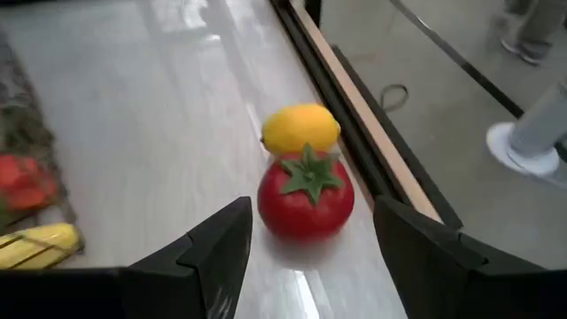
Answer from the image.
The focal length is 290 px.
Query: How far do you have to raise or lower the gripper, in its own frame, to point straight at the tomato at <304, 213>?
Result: You'd move 41 millimeters down.
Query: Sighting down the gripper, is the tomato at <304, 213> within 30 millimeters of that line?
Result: No.
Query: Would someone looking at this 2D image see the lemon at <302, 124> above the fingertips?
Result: Yes.
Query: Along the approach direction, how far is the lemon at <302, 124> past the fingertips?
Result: 139 millimeters along the approach axis.
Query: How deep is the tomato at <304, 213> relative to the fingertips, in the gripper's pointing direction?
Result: Something like 66 millimeters.
